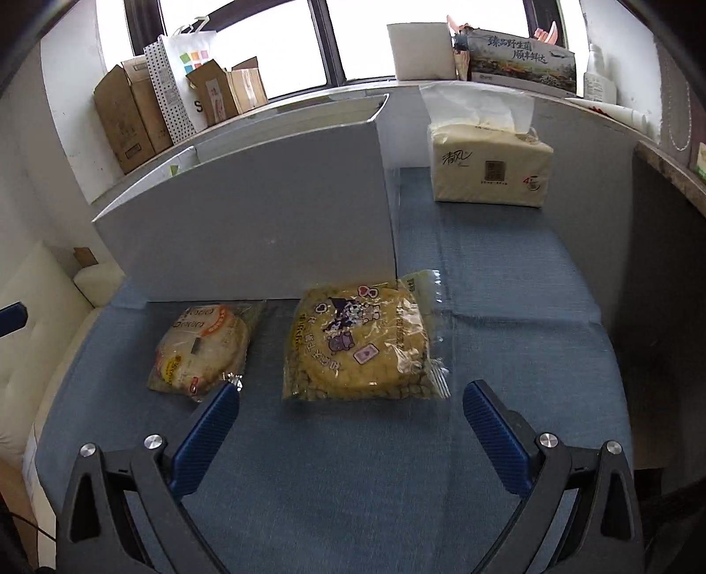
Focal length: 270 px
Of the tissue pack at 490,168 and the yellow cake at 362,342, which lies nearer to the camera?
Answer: the yellow cake
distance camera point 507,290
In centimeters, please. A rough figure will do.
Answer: 17 centimeters
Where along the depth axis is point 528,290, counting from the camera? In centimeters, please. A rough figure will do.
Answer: 17 centimeters
